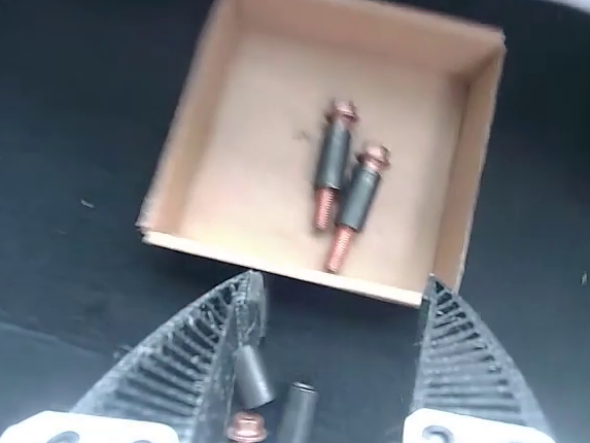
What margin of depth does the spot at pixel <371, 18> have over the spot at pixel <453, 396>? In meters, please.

Approx. 0.180 m

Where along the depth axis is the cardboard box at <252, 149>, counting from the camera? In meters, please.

Approx. 0.284 m

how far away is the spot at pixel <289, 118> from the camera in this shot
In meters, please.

Approx. 0.288 m

